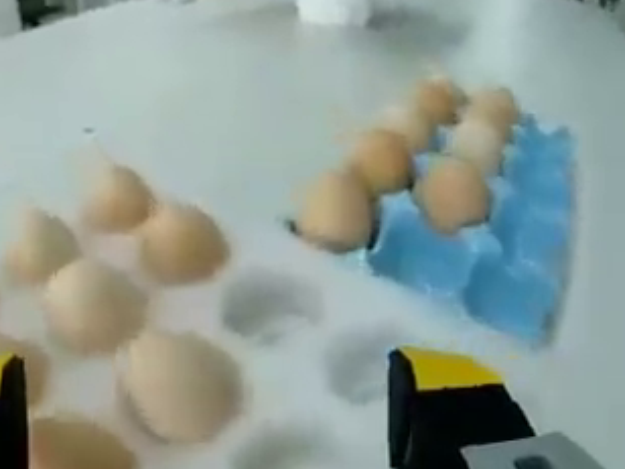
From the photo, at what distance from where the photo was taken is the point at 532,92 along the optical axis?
18.37 inches

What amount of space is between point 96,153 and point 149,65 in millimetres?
222

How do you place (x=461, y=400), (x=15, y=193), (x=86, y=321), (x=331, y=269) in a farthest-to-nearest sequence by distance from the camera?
(x=15, y=193)
(x=331, y=269)
(x=86, y=321)
(x=461, y=400)

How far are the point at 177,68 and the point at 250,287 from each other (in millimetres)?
398

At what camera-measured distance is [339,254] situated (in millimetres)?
211

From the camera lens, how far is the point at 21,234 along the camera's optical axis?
16.7 cm

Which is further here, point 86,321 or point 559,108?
point 559,108

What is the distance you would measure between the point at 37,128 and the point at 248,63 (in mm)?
266

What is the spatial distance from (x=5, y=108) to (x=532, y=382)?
1.775 feet

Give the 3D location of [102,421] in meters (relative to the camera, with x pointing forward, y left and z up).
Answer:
(0.125, 0.066, -0.067)

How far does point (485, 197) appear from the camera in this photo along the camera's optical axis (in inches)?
8.87

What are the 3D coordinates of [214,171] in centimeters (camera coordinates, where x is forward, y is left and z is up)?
(31.0, 7.3, 4.6)

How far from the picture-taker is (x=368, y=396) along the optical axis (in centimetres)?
15.1

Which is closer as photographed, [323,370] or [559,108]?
[323,370]

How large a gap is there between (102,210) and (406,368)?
165mm

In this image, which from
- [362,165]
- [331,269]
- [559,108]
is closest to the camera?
[331,269]

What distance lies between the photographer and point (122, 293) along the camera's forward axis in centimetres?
15.8

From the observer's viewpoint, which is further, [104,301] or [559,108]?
[559,108]

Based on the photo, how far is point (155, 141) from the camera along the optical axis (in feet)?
1.122

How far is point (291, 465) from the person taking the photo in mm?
129

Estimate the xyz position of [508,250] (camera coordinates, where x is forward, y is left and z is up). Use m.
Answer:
(0.210, -0.104, -0.012)

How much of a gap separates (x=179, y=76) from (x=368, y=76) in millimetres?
221

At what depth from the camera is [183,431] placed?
12.9 cm
